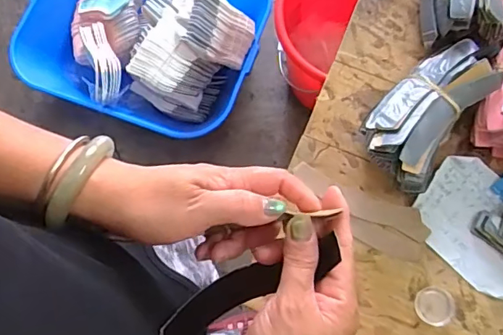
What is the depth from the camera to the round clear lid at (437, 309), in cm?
60.8
